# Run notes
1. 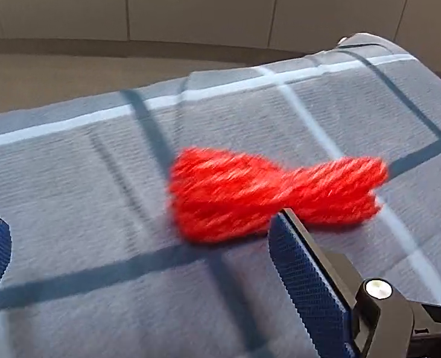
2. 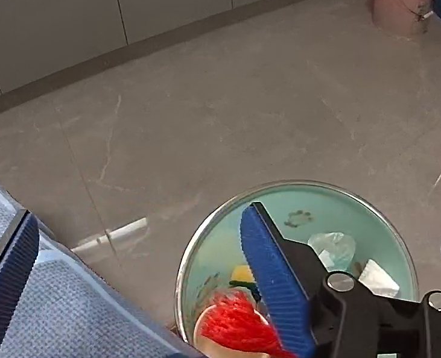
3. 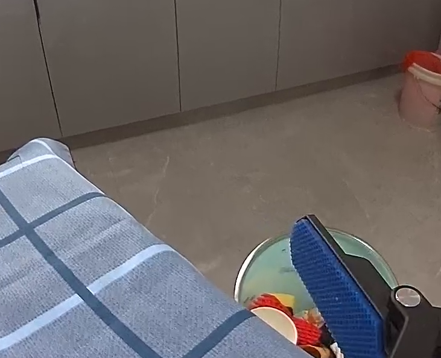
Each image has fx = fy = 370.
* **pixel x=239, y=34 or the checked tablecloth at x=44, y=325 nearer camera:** The checked tablecloth at x=44, y=325.
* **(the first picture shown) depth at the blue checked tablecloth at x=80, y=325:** 14.1 centimeters.
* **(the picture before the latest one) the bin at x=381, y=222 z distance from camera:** 33.6 centimeters.
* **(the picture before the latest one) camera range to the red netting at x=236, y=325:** 31.2 centimeters.
